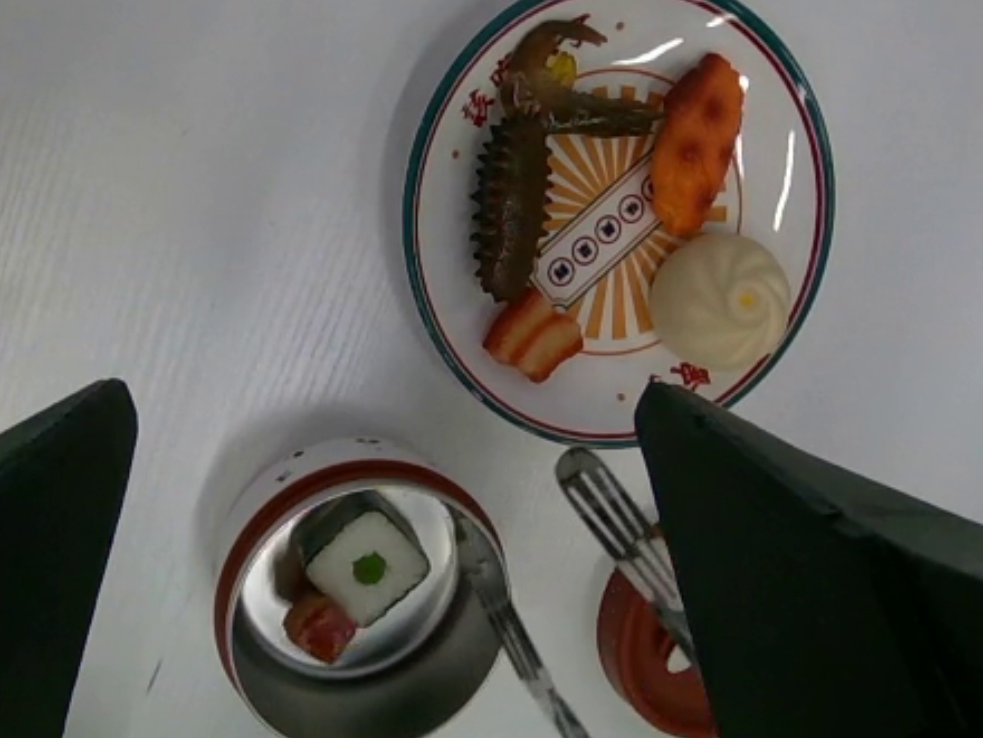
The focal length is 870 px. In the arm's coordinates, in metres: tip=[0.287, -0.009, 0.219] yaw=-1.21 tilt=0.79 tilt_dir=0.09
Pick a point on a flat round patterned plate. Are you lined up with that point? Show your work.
Flat round patterned plate: at (796, 209)
Spot straight below the gripper: (262, 282)
Offset right in the picture ≈ 0.238 m
Offset up in the picture ≈ 0.032 m
Picture right, in the arm's axes = (cos(yaw), sin(yaw)) = (cos(-1.21), sin(-1.21)) = (0.353, -0.936)
Picture up, in the arm's axes = (-sin(yaw), cos(yaw)) = (0.936, 0.353)
Move = offset right × picture right + offset up × picture up = 0.238 × (0.353, -0.936) + 0.032 × (0.936, 0.353) = (0.114, -0.211) m
New position = tip + move = (0.287, -0.009) + (0.114, -0.211) = (0.401, -0.220) m
Length of the move = √(0.114² + (-0.211)²) = 0.240 m
Lined up (within 0.02 m)? 0.240 ≥ 0.02, so no
